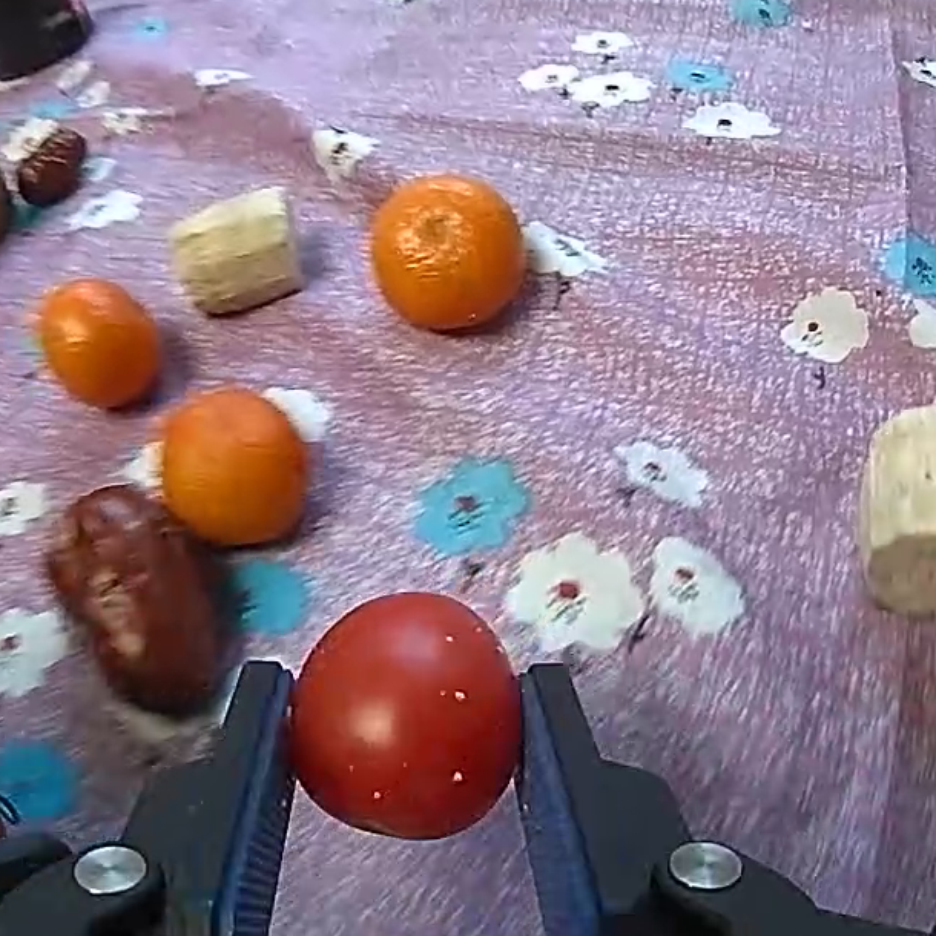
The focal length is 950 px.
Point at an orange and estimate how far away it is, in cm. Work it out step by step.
Position in the image: (232, 453)
Edges: (234, 387), (234, 545)
Apparent size = 545 − 387 = 158 px
Actual size ≈ 3.3 cm
Depth = focal length × actual size / apparent size = 950 × 3.3 / 158 = 19.8 cm
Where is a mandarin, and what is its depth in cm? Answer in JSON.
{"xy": [95, 336], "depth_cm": 22.0}
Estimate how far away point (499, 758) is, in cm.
11.0
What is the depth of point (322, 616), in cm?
18.5
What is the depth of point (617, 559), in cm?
17.8
